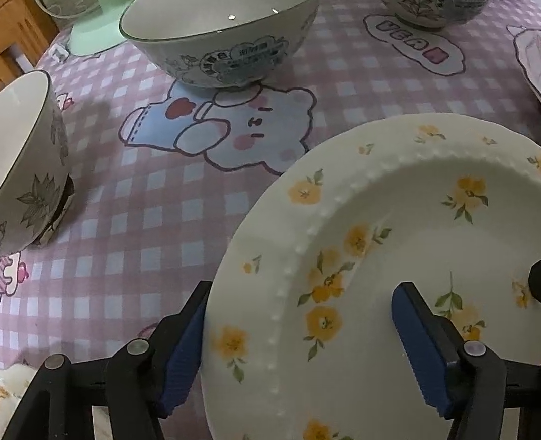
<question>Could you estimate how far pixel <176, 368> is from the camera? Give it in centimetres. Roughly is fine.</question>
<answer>8 cm</answer>
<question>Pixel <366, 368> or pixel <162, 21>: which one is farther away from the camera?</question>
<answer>Pixel <162, 21></answer>
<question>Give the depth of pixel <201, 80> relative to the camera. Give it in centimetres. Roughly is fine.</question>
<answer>16 cm</answer>
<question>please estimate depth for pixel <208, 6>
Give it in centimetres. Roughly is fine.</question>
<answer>18 cm</answer>
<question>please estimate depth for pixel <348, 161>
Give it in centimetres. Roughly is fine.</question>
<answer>12 cm</answer>
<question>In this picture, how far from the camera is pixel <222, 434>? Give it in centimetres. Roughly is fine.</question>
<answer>8 cm</answer>
